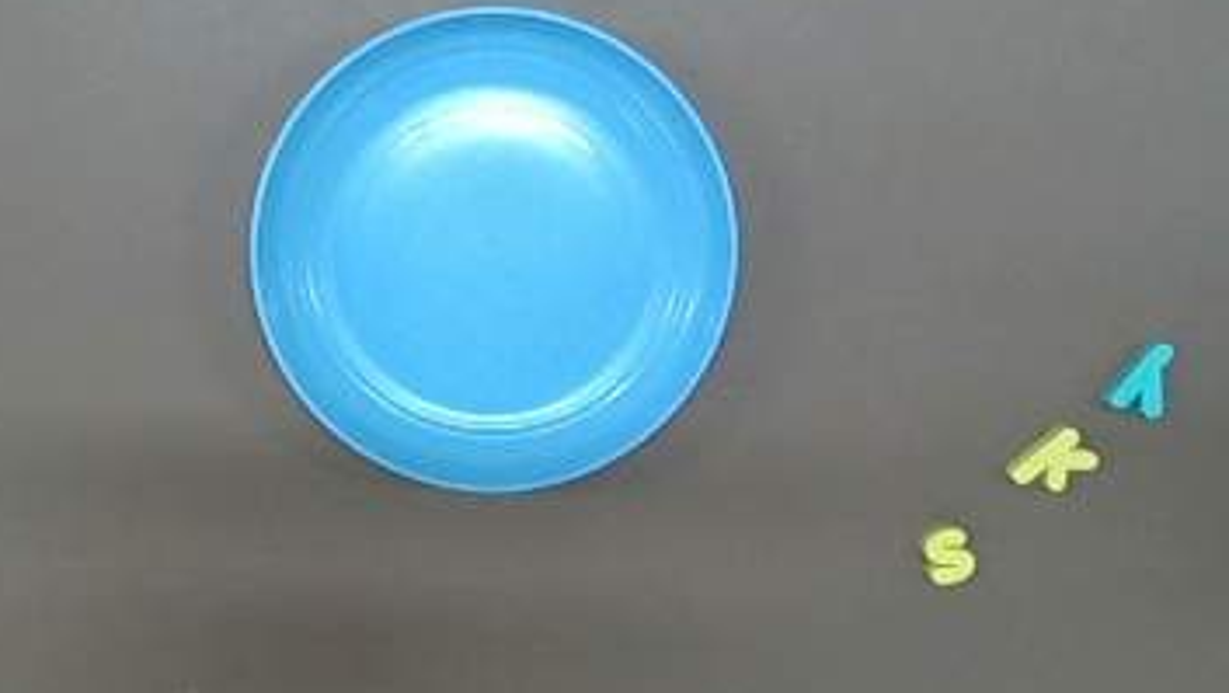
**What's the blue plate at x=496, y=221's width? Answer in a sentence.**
It measures about 197 millimeters.

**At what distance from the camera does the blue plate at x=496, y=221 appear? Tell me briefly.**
564 millimeters, roughly.

